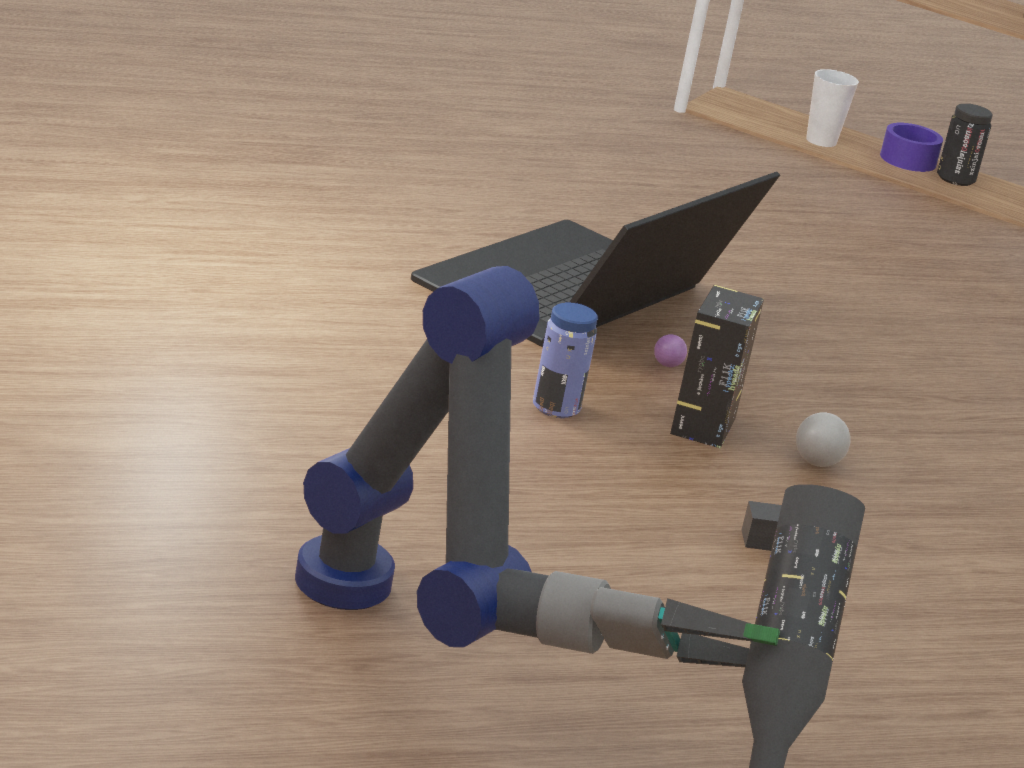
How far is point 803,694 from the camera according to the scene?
6.839ft

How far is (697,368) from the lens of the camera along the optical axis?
284.7 cm

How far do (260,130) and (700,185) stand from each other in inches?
27.11

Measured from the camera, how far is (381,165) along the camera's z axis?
3517 millimetres

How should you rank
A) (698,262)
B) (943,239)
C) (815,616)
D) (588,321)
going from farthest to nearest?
(943,239), (698,262), (588,321), (815,616)

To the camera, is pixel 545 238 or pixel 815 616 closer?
pixel 815 616

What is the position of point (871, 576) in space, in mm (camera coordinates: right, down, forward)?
(408, 219, 2663)

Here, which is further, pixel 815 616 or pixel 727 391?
pixel 727 391

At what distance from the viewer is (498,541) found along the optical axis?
7.216 ft

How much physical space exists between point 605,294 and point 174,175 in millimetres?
699

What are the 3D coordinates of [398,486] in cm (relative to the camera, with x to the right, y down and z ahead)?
(-11.6, 10.5, 239.7)

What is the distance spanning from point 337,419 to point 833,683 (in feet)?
2.27

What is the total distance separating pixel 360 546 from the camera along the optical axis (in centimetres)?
240.7

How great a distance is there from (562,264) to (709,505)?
627 mm

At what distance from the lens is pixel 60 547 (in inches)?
95.81

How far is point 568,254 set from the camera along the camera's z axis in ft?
10.85

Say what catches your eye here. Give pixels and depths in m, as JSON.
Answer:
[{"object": "ball", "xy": [670, 350], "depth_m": 3.035}, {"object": "box", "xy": [716, 366], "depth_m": 2.838}]

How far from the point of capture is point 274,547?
250.4 cm
